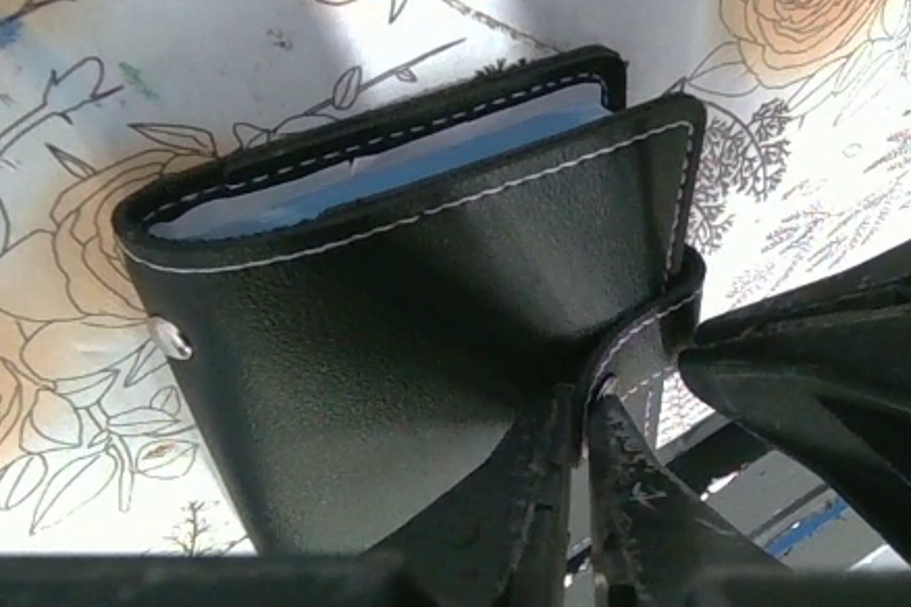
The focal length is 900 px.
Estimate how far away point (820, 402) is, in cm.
13.2
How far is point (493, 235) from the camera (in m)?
0.122
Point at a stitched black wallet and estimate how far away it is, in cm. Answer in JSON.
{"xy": [392, 267], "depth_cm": 11.6}
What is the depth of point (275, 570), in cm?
3.4
